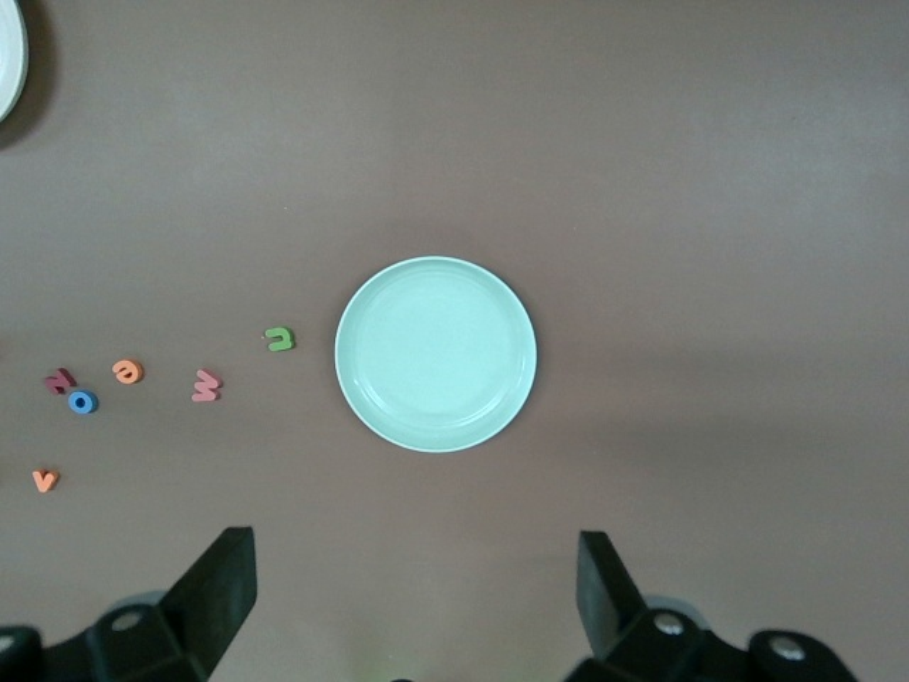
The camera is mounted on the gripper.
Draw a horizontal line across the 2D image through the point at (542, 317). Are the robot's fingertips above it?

No.

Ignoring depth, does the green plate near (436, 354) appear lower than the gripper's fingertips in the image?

No.

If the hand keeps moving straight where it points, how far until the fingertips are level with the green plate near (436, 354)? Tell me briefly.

The green plate is 39.9 centimeters ahead.

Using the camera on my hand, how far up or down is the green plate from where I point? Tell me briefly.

0.2 centimeters up in the wrist view.

